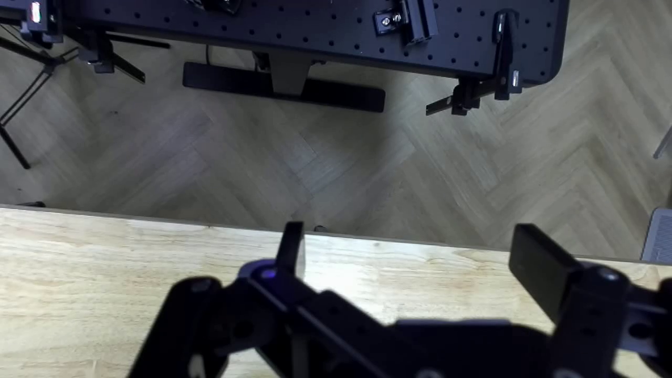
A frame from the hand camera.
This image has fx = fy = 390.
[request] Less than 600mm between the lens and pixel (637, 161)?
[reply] No.
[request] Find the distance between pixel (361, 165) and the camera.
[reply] Maybe 130.3cm.
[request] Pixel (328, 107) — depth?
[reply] Roughly 127.2cm.
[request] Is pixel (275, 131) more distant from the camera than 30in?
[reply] Yes.
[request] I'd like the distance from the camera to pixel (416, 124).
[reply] About 132.0cm.
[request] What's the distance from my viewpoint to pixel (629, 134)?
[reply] I'd estimate 145.2cm.
